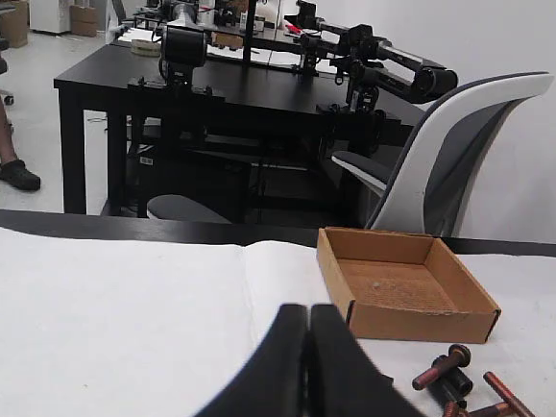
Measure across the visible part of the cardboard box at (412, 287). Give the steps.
Physical span ~ 16.4 cm
Endpoints: (325, 281), (487, 293)
Span in pixels = sqrt((487 - 325)**2 + (293 - 281)**2) = 162 px
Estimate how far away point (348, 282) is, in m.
0.535
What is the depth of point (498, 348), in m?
0.473
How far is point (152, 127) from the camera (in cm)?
201.7
